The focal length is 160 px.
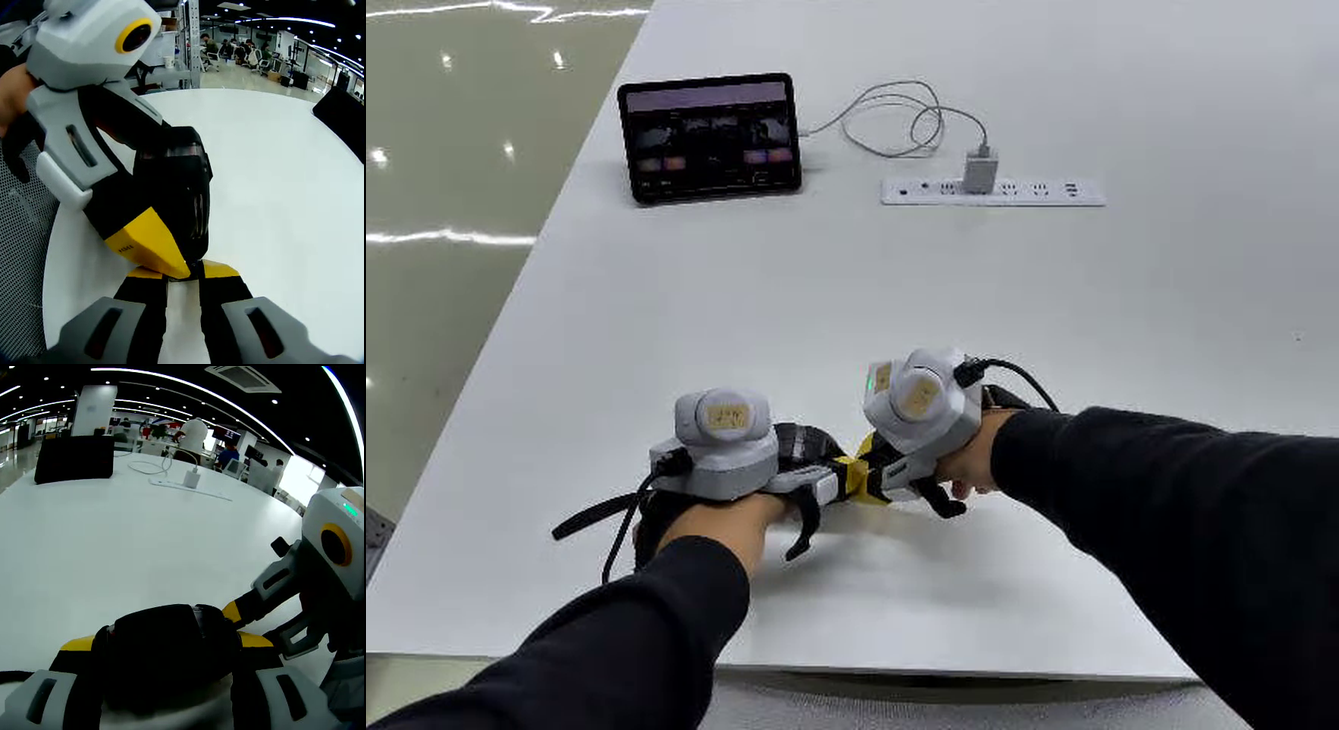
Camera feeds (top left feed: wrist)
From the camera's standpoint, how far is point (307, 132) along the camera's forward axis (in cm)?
25.4

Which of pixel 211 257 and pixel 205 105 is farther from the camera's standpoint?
pixel 205 105

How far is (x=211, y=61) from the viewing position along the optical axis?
126.47 inches

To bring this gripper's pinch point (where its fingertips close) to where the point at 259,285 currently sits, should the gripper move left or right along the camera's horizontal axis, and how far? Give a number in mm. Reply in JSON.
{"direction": "right", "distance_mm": 65}

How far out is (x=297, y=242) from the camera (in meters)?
0.123

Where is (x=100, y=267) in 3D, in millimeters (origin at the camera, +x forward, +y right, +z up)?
(121, -75, -79)

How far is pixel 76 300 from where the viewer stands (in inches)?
3.78

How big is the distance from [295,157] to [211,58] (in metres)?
4.337

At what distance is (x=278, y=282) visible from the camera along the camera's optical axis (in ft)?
0.336

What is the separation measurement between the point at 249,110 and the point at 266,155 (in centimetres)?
15.2

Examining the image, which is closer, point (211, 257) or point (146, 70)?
point (211, 257)

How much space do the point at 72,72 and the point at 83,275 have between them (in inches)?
6.37

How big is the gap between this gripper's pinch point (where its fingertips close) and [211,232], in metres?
0.036

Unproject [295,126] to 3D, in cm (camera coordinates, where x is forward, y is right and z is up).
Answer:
(26.4, 24.1, 11.7)

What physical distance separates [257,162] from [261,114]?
0.160 metres

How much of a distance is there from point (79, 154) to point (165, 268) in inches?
2.89

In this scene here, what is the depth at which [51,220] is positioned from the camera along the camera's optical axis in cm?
16.7

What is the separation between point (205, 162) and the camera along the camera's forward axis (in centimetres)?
8.9

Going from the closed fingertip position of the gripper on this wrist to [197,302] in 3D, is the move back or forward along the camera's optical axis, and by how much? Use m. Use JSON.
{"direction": "back", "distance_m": 0.023}

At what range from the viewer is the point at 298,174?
181 millimetres

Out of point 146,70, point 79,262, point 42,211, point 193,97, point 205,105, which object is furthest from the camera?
point 146,70

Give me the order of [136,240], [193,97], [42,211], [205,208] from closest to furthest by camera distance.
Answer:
[136,240]
[205,208]
[42,211]
[193,97]

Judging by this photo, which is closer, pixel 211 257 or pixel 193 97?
pixel 211 257

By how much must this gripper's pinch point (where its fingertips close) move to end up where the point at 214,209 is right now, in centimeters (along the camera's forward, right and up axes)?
(3.3, 3.1, 3.8)

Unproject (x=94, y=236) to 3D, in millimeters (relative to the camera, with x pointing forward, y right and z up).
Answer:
(142, -90, -55)

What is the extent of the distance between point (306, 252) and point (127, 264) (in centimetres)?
17.4

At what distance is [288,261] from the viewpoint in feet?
0.372
